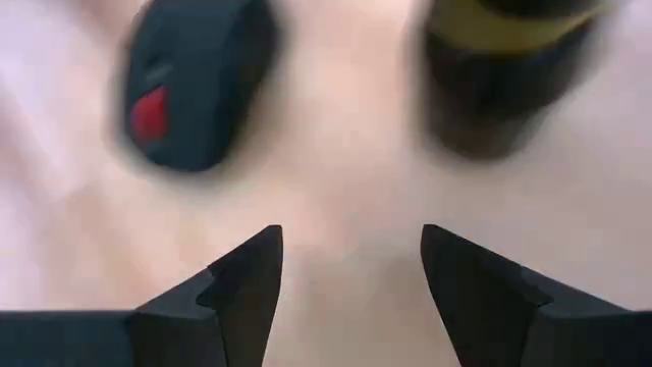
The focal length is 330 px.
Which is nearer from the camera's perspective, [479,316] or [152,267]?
[479,316]

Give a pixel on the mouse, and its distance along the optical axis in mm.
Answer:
(195, 82), 130 mm

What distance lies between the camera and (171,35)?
0.132 meters

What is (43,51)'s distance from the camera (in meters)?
0.204

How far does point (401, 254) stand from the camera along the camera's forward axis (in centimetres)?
12.6

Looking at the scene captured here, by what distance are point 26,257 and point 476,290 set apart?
0.210 m

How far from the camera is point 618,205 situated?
112 millimetres

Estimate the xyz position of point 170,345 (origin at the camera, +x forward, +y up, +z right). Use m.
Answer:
(0.041, -0.020, -0.019)

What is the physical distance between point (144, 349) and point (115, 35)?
211 millimetres

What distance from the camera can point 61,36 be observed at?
0.203m

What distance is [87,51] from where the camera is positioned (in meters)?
0.193

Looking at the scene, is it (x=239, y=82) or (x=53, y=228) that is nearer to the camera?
(x=239, y=82)

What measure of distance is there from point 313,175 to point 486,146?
0.232 ft

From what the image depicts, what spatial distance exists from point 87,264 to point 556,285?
0.186m

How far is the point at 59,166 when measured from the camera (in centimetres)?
17.8

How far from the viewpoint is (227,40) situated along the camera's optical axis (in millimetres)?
130

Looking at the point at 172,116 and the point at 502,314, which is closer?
the point at 502,314

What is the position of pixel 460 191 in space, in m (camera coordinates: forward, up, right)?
(0.128, -0.003, 0.054)

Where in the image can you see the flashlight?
[499,71]
